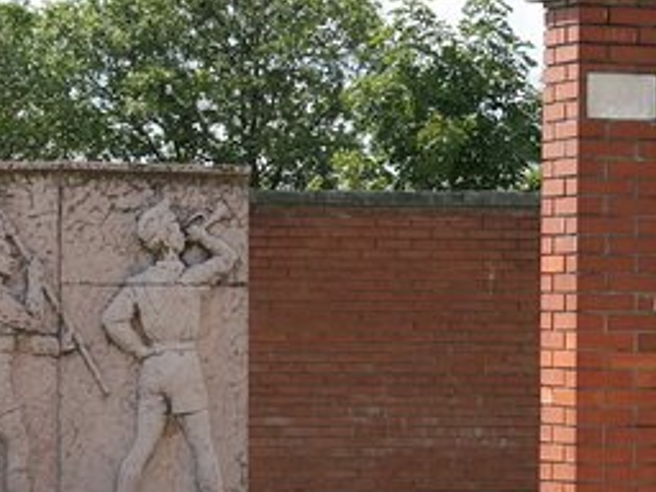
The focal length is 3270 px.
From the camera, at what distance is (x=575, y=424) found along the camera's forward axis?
1222cm

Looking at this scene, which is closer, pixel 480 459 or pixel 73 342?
pixel 73 342

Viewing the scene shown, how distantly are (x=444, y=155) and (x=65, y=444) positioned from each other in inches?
742

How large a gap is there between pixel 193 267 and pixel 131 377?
552 mm

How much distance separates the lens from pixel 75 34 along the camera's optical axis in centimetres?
4578

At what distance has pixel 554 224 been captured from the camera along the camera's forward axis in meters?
12.4

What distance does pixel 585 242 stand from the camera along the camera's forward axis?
40.1 ft

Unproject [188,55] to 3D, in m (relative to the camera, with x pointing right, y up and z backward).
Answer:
(-1.98, 2.72, -46.59)

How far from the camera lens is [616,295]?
1225 centimetres

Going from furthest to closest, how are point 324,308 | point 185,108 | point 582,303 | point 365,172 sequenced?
point 185,108 > point 365,172 > point 324,308 > point 582,303

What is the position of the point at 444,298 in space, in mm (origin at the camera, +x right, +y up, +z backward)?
(724, -326, -20271)

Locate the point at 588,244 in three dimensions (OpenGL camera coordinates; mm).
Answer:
(975, 5, -12227)

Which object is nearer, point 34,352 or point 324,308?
point 34,352

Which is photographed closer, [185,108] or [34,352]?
[34,352]

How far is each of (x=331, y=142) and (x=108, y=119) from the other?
3107mm

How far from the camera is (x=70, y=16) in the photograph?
151ft

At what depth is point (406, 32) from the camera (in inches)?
1361

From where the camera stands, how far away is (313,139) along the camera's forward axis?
147 ft

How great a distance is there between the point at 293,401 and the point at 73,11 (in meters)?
26.8

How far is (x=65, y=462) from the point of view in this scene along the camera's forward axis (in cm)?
1435

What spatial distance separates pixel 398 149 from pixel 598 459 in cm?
2189

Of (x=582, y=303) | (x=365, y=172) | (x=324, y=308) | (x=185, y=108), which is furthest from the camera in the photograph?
(x=185, y=108)

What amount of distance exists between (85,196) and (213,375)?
0.97 metres
